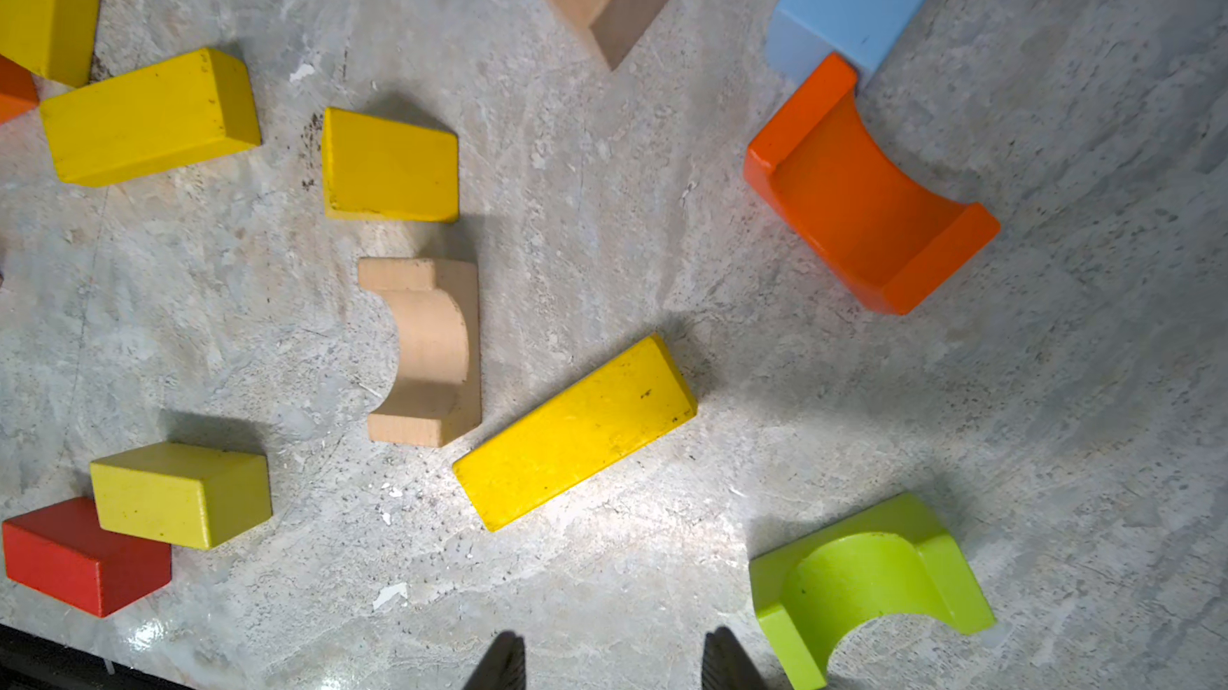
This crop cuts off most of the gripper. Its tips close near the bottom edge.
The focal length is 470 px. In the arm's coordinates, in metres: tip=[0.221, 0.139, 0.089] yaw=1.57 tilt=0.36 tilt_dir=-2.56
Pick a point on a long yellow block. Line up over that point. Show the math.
Long yellow block: pixel (635, 400)
Where the gripper would land: (649, 490)
Offset right in the image ≈ -0.004 m
Offset up in the image ≈ 0.035 m
Image right, in the arm's axes = (cos(yaw), sin(yaw)) = (cos(1.57), sin(1.57)) = (0.001, 1.000)
Image up, in the arm's axes = (-sin(yaw), cos(yaw)) = (-1.000, 0.001)
Move = offset right · image right + offset up · image up = -0.004 · (0.001, 1.000) + 0.035 · (-1.000, 0.001) = (-0.035, -0.004) m
New position = tip + move = (0.221, 0.139) + (-0.035, -0.004) = (0.186, 0.135) m
Length of the move = √((-0.035)² + (-0.004)²) = 0.035 m
Already lined up (within 0.02 m)? 0.035 ≥ 0.02, so no
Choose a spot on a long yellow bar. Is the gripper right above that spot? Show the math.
Long yellow bar: pixel (47, 3)
Where the gripper would land: (649, 490)
Offset right in the image ≈ -0.235 m
Offset up in the image ≈ 0.171 m
Image right, in the arm's axes = (cos(yaw), sin(yaw)) = (cos(1.57), sin(1.57)) = (0.001, 1.000)
Image up, in the arm's axes = (-sin(yaw), cos(yaw)) = (-1.000, 0.001)
Move = offset right · image right + offset up · image up = -0.235 · (0.001, 1.000) + 0.171 · (-1.000, 0.001) = (-0.171, -0.235) m
New position = tip + move = (0.221, 0.139) + (-0.171, -0.235) = (0.050, -0.096) m
Length of the move = √((-0.171)² + (-0.235)²) = 0.291 m
Lined up (within 0.02 m)? 0.291 ≥ 0.02, so no
